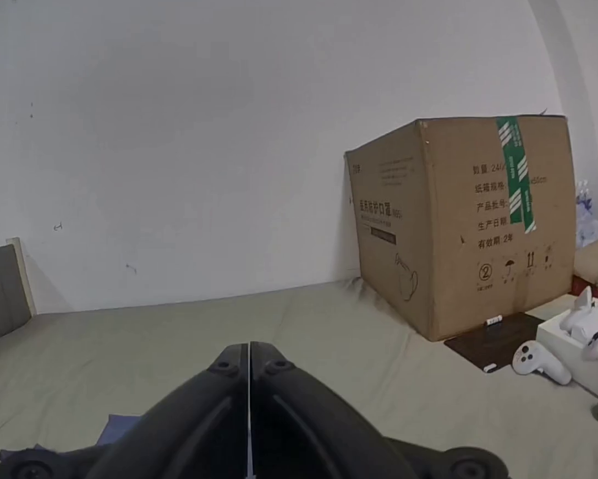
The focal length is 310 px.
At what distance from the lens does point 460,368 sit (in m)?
0.553

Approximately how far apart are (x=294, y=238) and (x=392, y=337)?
1.993ft

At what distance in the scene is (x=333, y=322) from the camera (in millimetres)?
867

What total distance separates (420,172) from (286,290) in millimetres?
731

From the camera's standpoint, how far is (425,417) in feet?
1.445

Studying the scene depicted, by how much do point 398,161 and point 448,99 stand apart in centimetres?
77.9

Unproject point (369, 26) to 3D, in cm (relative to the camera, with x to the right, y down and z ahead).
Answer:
(34.8, -91.4, 114.4)

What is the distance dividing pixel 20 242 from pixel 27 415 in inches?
40.85

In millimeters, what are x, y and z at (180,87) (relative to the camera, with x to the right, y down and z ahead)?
(-459, -609, 1080)

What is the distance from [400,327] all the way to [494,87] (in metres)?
1.300

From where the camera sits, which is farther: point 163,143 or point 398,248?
point 163,143

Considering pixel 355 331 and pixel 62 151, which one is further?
pixel 62 151

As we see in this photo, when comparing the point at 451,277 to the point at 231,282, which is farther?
the point at 231,282

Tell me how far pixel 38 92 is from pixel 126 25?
20.84 inches

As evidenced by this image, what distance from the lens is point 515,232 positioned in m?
0.663

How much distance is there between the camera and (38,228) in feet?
3.503

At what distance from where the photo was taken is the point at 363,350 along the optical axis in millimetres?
693

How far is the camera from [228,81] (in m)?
1.105

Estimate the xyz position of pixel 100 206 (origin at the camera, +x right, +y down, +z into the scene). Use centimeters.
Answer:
(-81.1, -12.8, 110.2)

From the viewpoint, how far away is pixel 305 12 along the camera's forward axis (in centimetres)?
110.0

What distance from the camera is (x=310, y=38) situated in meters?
1.120
